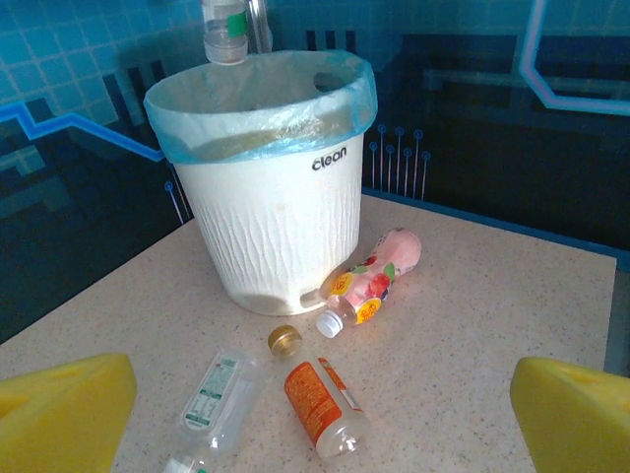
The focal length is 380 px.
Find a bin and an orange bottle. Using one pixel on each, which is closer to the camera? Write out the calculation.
Bin: pixel (276, 217), depth: about 43.7 cm
Orange bottle: pixel (320, 406), depth: about 37.0 cm
Comparison: 37.0 < 43.7
Closer to the camera: orange bottle
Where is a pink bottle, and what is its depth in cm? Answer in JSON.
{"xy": [379, 271], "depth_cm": 51.2}
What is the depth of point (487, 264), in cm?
59.0
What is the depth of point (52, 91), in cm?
52.6
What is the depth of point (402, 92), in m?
0.677
